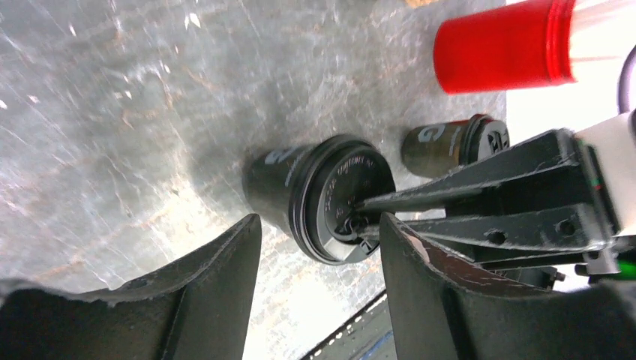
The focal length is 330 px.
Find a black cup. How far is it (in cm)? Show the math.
Pixel: (442, 146)
Opposite edges: (401, 157), (507, 135)
Span in pixels = sqrt((507 - 401)**2 + (157 - 135)**2) = 108 px
Actual span ~ 12.2 cm
Distance = focal length * actual span / span in pixels = 330 * 12.2 / 108 = 37.3 cm
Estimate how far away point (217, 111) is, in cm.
25.1
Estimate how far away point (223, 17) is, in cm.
24.5
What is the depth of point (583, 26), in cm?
32.2
